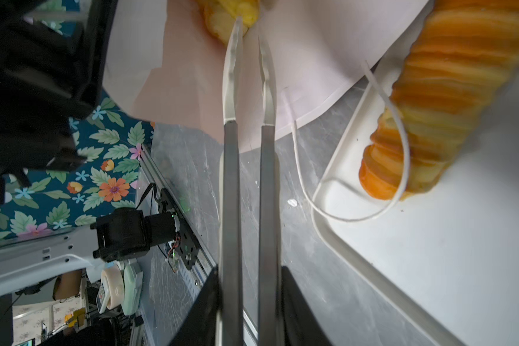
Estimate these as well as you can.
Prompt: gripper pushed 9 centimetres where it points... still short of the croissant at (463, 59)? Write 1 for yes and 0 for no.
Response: 0

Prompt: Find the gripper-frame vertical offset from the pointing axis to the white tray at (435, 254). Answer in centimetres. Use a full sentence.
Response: The up/down move of the end effector in its own frame that lines it up with the white tray at (435, 254) is 3.6 centimetres down.

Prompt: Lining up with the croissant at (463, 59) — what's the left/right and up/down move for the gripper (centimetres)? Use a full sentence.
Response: Pointing the fingers straight at the croissant at (463, 59) calls for a shift of 12.5 centimetres to the right and 8.7 centimetres up.

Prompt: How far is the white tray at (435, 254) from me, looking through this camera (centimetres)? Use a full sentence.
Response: The distance from the camera to the white tray at (435, 254) comes out to 14.7 centimetres.

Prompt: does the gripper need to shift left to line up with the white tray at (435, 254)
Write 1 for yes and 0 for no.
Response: 0

